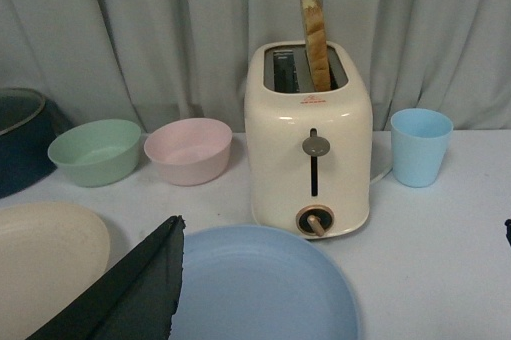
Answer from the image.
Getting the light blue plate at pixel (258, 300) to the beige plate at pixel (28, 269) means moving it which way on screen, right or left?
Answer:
left
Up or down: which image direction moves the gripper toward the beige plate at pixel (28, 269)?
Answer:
down
